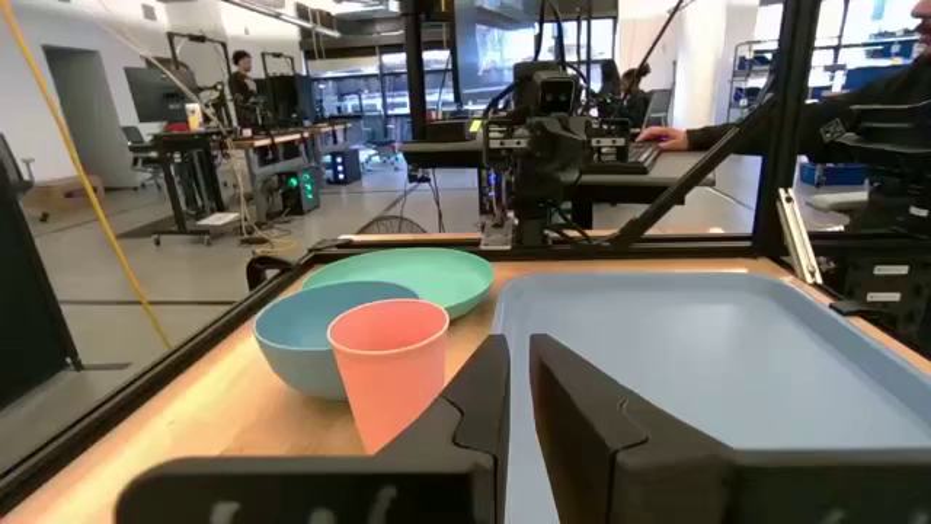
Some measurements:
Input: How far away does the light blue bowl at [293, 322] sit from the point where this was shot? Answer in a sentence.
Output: The camera sees the light blue bowl at [293, 322] at a depth of 0.46 metres.
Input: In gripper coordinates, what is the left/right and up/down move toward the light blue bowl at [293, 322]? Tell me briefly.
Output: Go 0.18 metres to the left and 0.15 metres down.
